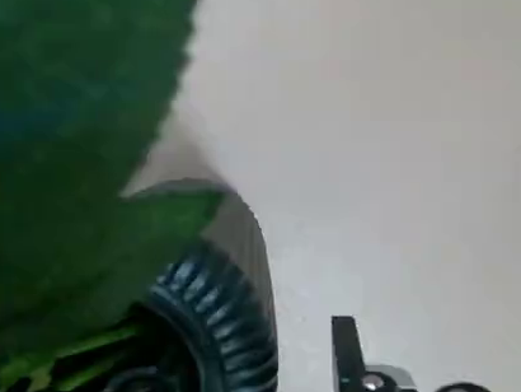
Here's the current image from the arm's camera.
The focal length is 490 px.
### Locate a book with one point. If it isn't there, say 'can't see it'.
can't see it

### Point to the green leaf. If it isn't there, say 'can't see it'.
(x=32, y=84)

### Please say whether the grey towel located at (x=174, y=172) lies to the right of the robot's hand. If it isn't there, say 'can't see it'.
can't see it

